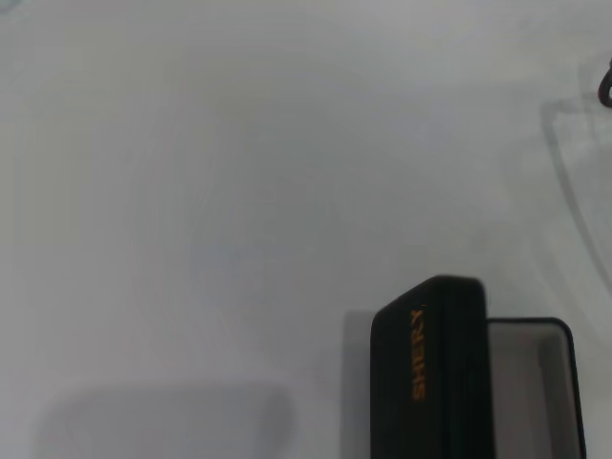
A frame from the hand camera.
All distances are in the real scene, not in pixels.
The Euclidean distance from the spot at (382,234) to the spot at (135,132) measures 13.6 centimetres.
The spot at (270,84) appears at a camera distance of 30.5 centimetres.
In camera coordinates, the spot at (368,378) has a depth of 25.5 centimetres.
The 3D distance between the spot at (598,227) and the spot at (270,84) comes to 17.4 centimetres.
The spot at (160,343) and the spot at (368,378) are 9.4 centimetres apart.
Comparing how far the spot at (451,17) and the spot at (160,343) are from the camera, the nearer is the spot at (160,343).
